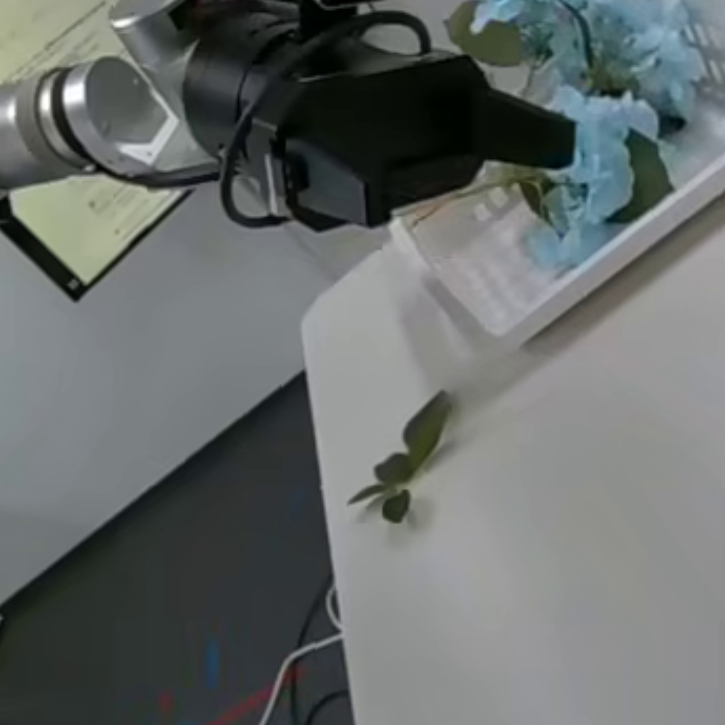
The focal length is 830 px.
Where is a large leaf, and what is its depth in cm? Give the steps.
Location: (494, 45)
Edge pixels: (451, 14), (523, 62)
Span in the image = √((523 - 451)² + (62 - 14)²) = 87 px
Physical span ≈ 9.4 cm
Depth = focal length × physical span / span in the image = 830 × 9.4 / 87 = 89.7 cm
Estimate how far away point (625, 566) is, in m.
0.506
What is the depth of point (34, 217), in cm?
187.5
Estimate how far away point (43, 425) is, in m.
2.688
